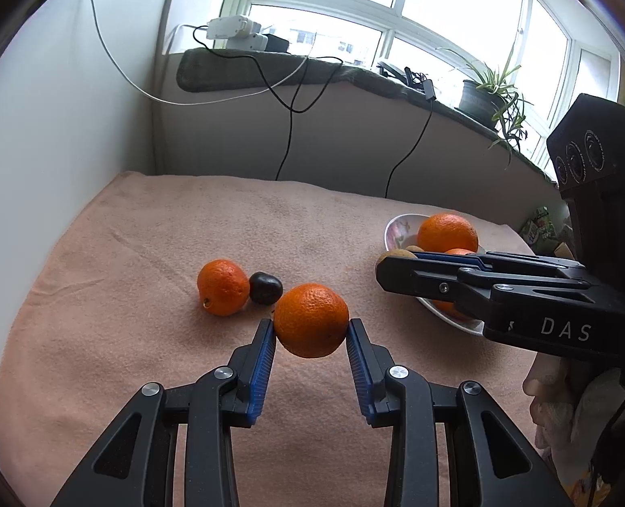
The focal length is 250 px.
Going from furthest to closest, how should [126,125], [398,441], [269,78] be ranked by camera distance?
1. [269,78]
2. [126,125]
3. [398,441]

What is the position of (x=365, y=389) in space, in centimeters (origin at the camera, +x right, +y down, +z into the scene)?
(1.8, 4.5, 7.3)

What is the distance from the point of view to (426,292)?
0.105m

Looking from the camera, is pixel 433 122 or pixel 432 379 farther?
pixel 433 122

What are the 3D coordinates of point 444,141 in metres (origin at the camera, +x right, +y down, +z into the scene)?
(0.295, -0.252, 0.459)

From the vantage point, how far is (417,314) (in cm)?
21.2

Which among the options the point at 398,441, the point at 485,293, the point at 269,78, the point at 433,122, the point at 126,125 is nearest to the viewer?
the point at 398,441

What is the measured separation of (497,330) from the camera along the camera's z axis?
0.208 feet

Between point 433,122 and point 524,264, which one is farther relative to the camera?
point 433,122

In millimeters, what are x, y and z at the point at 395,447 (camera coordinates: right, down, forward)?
(23, 52, 49)

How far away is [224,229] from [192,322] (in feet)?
0.366

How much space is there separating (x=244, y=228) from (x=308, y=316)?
17.1cm

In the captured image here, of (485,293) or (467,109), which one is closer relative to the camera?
(485,293)

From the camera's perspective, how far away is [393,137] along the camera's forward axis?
1.453ft

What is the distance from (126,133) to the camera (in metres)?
0.273

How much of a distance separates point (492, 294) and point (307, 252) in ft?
0.620

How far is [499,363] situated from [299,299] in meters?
0.223

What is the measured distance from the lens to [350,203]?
33.8 cm

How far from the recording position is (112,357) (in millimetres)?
118

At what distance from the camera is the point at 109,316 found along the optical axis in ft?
0.458

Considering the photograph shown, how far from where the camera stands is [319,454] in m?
0.110

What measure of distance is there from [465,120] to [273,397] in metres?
0.618

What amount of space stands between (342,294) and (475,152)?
1.797ft
